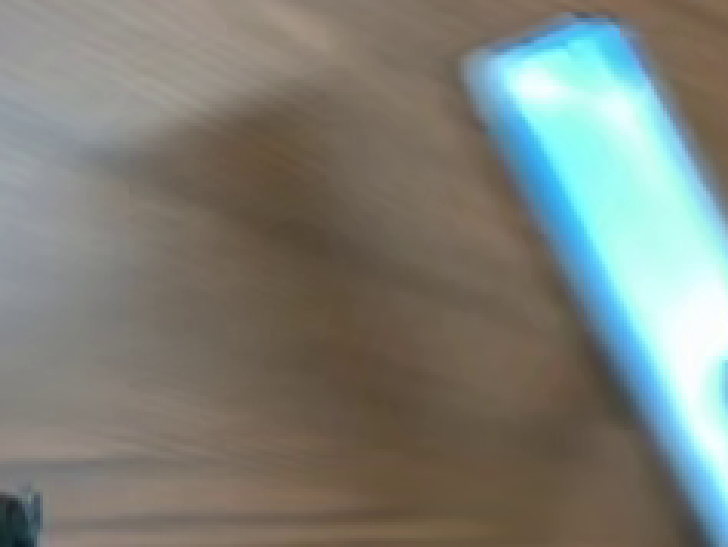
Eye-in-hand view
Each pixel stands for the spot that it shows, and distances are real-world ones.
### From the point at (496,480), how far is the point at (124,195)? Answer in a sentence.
The vector from the point at (496,480) to the point at (124,195) has a length of 19.4 cm.

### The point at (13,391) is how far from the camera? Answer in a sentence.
The point at (13,391) has a depth from the camera of 32.9 cm.

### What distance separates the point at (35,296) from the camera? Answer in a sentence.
Seen from the camera, the point at (35,296) lies at a depth of 33.1 cm.

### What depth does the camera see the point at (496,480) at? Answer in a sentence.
Relative to the camera, the point at (496,480) sits at a depth of 42.6 cm.

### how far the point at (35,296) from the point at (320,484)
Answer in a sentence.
The real-world distance between the point at (35,296) and the point at (320,484) is approximately 12.3 cm.

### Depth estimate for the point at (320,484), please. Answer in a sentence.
The depth of the point at (320,484) is 38.3 cm.

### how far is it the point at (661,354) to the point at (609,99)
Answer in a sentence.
Measured in 3D, the distance from the point at (661,354) to the point at (609,99) is 7.1 cm.

